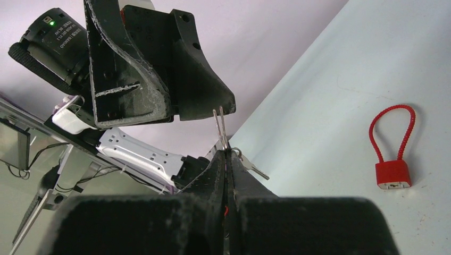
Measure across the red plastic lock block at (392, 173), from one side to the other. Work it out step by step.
Physical size ≈ 3.4 cm
Opposite edges: (391, 161), (394, 188)
Size in pixels = sqrt((394 - 391)^2 + (188 - 161)^2) = 27 px
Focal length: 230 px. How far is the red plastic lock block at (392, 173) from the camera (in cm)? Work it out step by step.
Distance = focal length * physical size / size in pixels = 230 * 3.4 / 27 = 29.0 cm
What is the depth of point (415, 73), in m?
0.358
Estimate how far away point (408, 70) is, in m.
0.370
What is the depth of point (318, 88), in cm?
54.4
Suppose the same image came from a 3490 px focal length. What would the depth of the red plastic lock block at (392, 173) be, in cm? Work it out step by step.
Distance = focal length * physical size / size in pixels = 3490 * 3.4 / 27 = 439.5 cm
